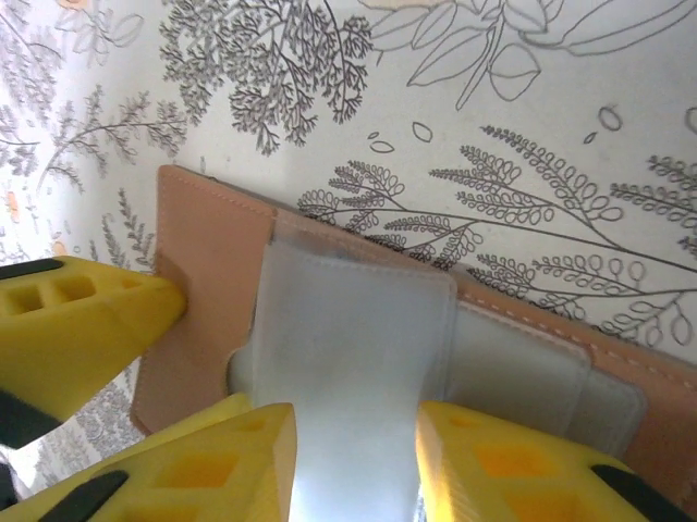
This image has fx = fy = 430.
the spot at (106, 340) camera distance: 13.3 centimetres
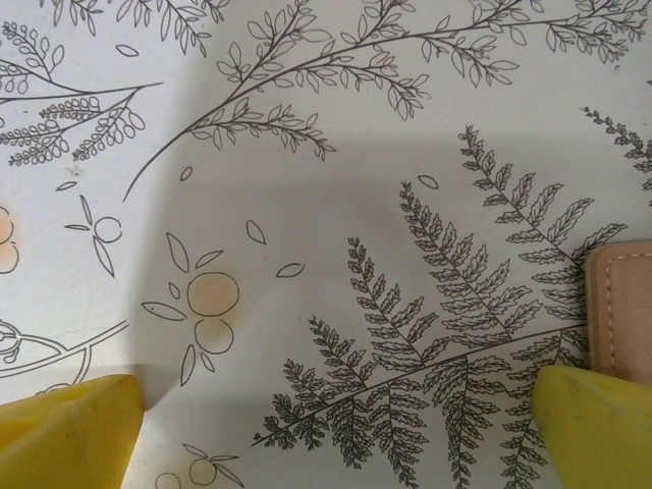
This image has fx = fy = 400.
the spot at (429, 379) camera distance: 9.4 centimetres
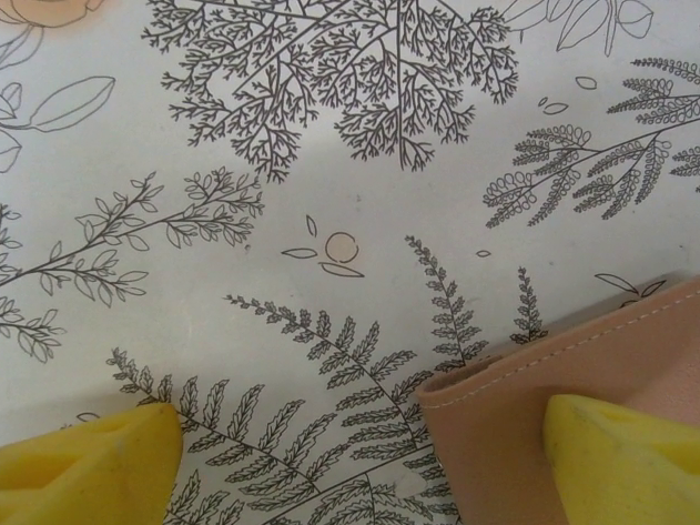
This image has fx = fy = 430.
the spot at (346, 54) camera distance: 10.0 centimetres
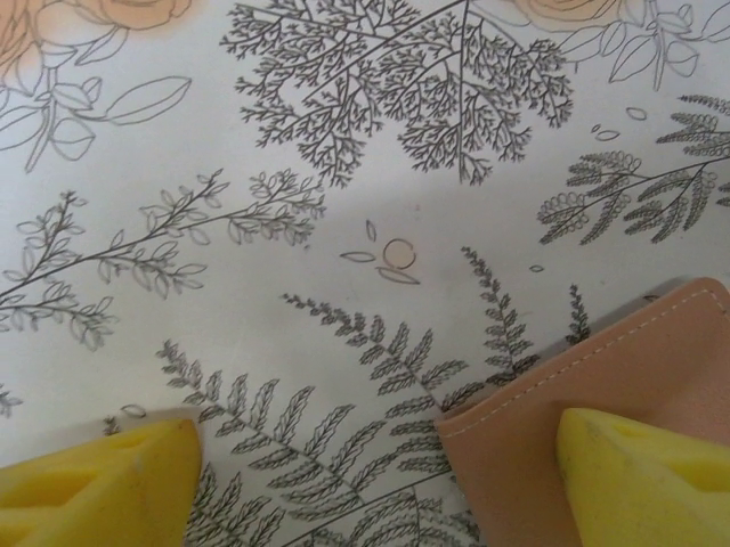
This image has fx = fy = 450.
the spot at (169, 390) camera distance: 9.7 centimetres
